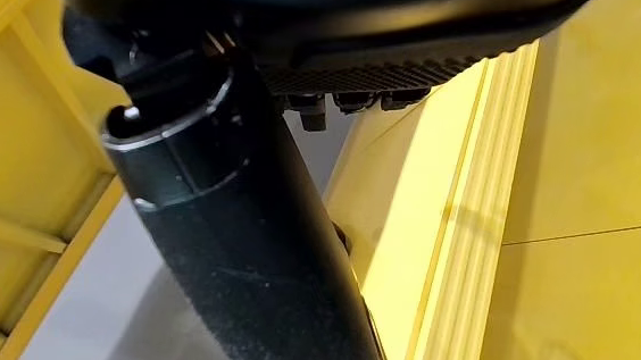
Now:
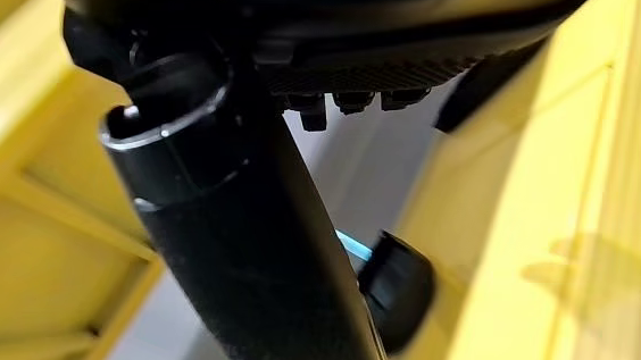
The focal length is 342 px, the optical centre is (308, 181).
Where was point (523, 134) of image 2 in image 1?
[421, 112]
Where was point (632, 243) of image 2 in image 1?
[493, 209]
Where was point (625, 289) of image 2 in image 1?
[485, 248]
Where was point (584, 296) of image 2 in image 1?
[452, 257]
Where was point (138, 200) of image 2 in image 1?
on the gripper
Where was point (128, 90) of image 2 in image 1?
on the gripper
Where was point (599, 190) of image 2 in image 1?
[469, 164]
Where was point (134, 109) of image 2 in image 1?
on the gripper
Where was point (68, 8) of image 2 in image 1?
on the gripper
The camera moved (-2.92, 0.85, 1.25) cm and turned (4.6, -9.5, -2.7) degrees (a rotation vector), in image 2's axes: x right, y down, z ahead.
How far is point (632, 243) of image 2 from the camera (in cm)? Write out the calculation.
In image 1: (493, 209)
Lens distortion: small
Corrected for the turn = (493, 209) rotated by (-4.6, 9.5, 2.7) degrees = (575, 253)
Disparity in x = 575 − 632 = -57 px
Pixels from centre = 575 − 308 = 267 px
Depth = (focal length × move right − pixels from centre × move ahead) / disparity = (342 × (-2.92) − 267 × 1.25) / (-57) = (-998.64 − 333.75) / (-57) = -1332.39 / (-57) = 23.4 cm
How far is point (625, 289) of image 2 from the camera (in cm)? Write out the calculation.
In image 1: (485, 248)
Lens distortion: small
Corrected for the turn = (485, 248) rotated by (-4.6, 9.5, 2.7) degrees = (565, 297)
Disparity in x = 565 − 625 = -60 px
Pixels from centre = 565 − 308 = 257 px
Depth = (focal length × move right − pixels from centre × move ahead) / disparity = (342 × (-2.92) − 257 × 1.25) / (-60) = (-998.64 − 321.25) / (-60) = -1319.89 / (-60) = 22.0 cm
